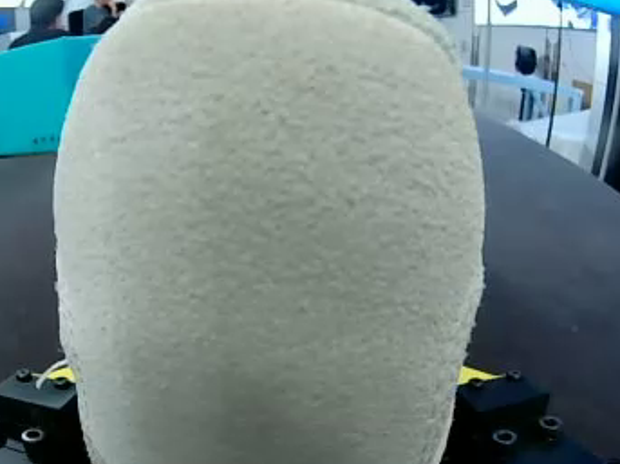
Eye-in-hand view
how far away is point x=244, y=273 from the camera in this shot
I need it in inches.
Close to 1.7 inches.
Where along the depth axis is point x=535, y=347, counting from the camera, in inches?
About 6.0 inches from the camera.
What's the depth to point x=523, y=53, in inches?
117.8 inches or so.
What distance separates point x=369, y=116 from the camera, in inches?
1.7 inches or so.
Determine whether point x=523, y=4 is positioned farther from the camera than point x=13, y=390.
Yes
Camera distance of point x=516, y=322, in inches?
Estimated at 6.6 inches.
